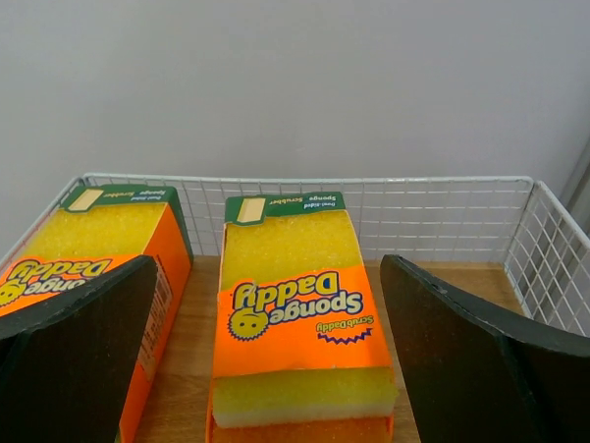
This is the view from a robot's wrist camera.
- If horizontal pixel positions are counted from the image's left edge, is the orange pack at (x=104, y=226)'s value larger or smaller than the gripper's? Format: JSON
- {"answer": "smaller"}
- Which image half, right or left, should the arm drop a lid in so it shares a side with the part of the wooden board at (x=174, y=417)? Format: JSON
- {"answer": "left"}
